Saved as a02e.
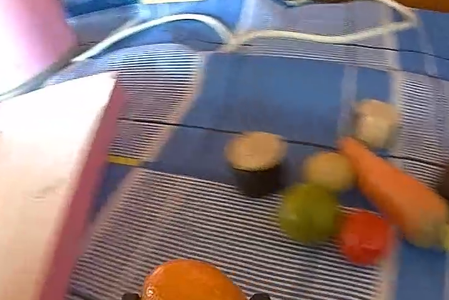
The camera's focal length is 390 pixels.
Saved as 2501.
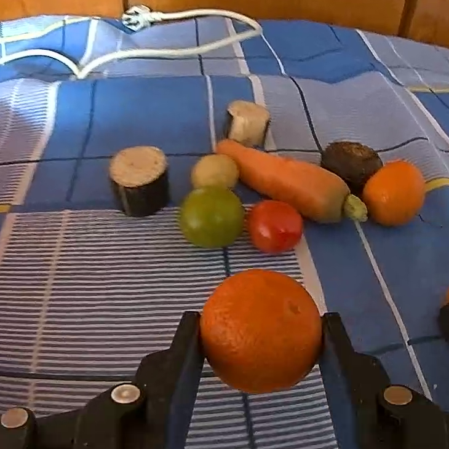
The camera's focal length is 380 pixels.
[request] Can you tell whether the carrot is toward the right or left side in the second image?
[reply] Right
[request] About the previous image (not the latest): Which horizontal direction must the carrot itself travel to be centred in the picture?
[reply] Left
